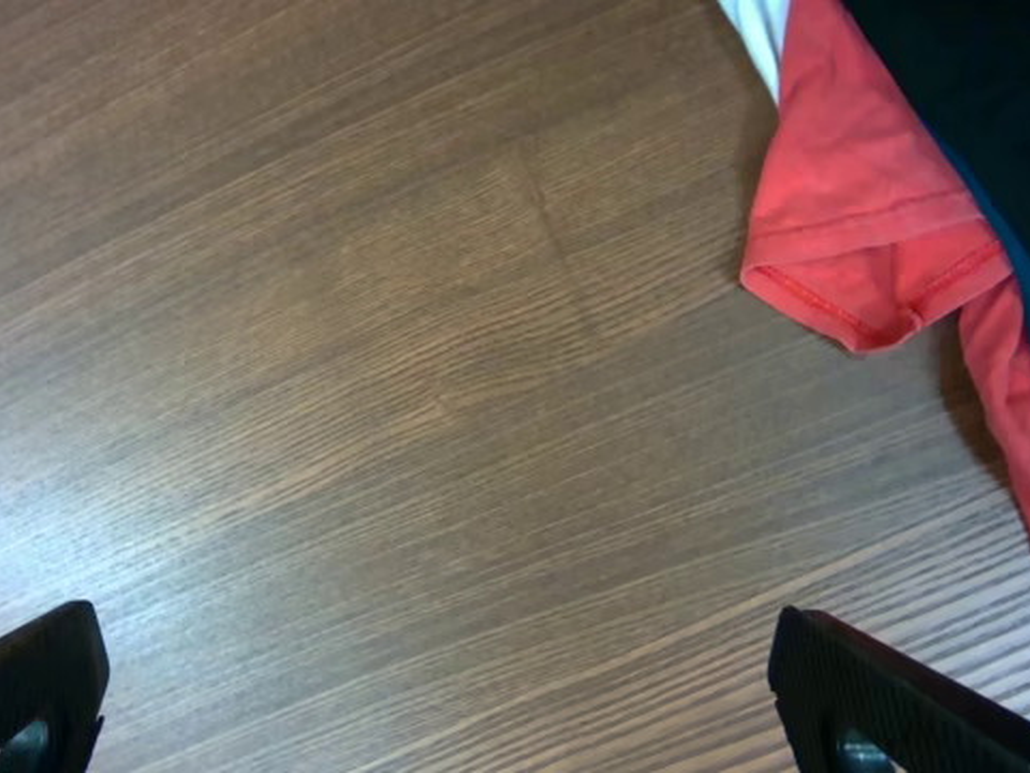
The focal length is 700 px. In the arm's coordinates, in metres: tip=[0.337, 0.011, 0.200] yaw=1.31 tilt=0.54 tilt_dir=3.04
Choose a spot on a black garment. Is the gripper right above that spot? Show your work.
Black garment: pixel (1020, 71)
Where the gripper would land: (501, 516)
Offset right in the picture ≈ 0.209 m
Offset up in the picture ≈ 0.179 m
Picture right, in the arm's axes = (cos(yaw), sin(yaw)) = (cos(1.31), sin(1.31)) = (0.258, 0.966)
Picture up, in the arm's axes = (-sin(yaw), cos(yaw)) = (-0.966, 0.258)
Move = offset right × picture right + offset up × picture up = 0.209 × (0.258, 0.966) + 0.179 × (-0.966, 0.258) = (-0.119, 0.248) m
Goal = tip + move = (0.337, 0.011) + (-0.119, 0.248) = (0.218, 0.259) m
Length of the move = √((-0.119)² + 0.248²) = 0.275 m
Lined up (within 0.02 m)? 0.275 ≥ 0.02, so no
